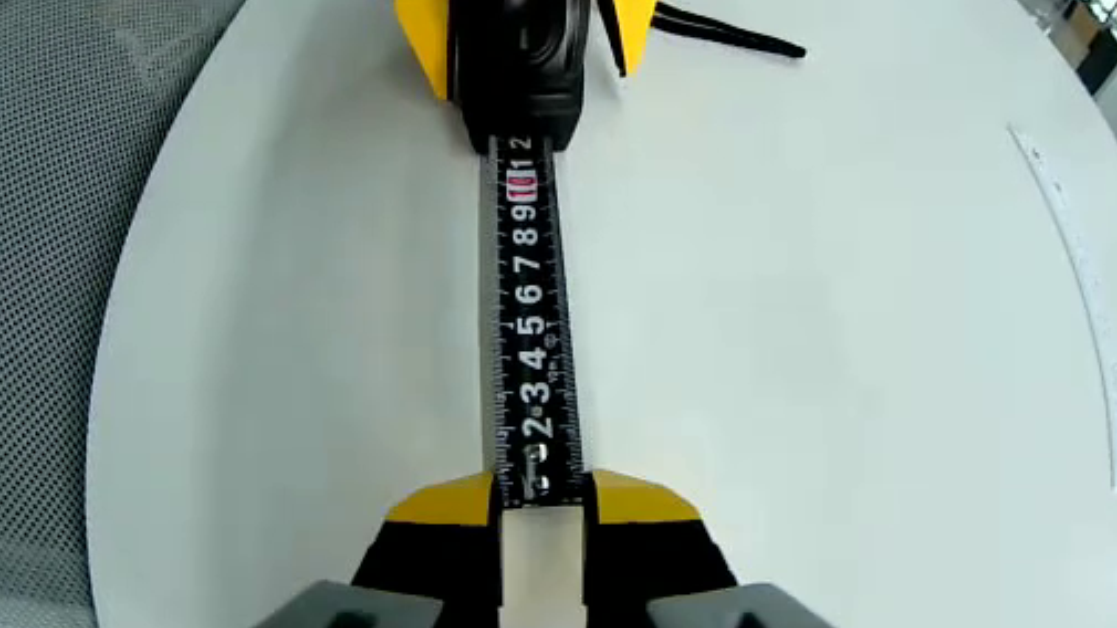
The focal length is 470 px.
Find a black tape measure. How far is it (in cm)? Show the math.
Location: (531, 352)
Endpoints: (494, 322), (567, 320)
Size in pixels = sqrt((567 - 494)^2 + (322 - 320)^2) = 73 px
Actual size ≈ 2.1 cm
Depth = focal length * actual size / size in pixels = 470 * 2.1 / 73 = 13.5 cm
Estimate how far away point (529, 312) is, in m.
0.138
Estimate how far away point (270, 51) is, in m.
0.211
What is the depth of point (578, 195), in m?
0.169
